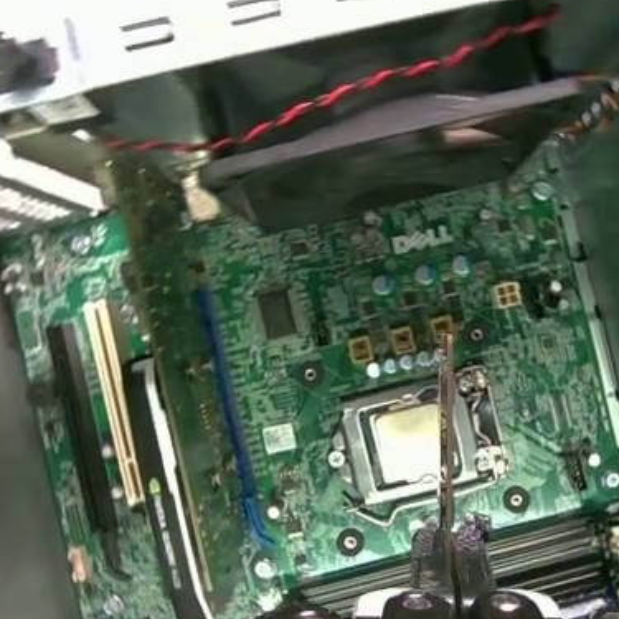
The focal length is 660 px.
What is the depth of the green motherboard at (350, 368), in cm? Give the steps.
True size ≈ 24.4 cm
Opposite edges: (44, 433), (588, 319)
Apparent size = √((588 - 44)² + (433 - 319)²) = 556 px
Distance from the camera = focal length · true size / apparent size = 660 · 24.4 / 556 = 29.0 cm
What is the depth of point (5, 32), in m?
0.127
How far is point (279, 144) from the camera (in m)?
0.147
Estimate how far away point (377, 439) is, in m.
0.283
